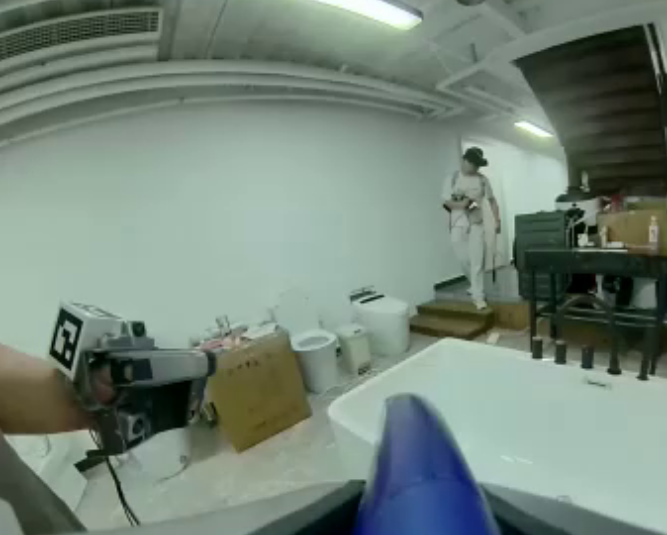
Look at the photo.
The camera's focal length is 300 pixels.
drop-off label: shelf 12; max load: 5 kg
What's the distance to the spot at (282, 230) from the camera position?
Answer:
Roughly 9 feet.
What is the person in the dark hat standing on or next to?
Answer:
The person in the dark hat is by the brown steps near the doorway.
Estimate the camera's range to the spot at (285, 98).
Answer:
The camera is 9 feet from the spot at (285, 98).
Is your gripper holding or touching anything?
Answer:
A blue object with a rounded, tapered tip is between your gripper's jaws.
Which lies at a shorter distance from the camera: the bathtub @ (664, 464) or the spot at (388, 74)?
Answer:
The bathtub @ (664, 464), I think.
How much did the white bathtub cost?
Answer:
I can't tell what the bathtub cost from this photo.
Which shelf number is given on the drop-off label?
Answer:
The drop-off label gives shelf 12.
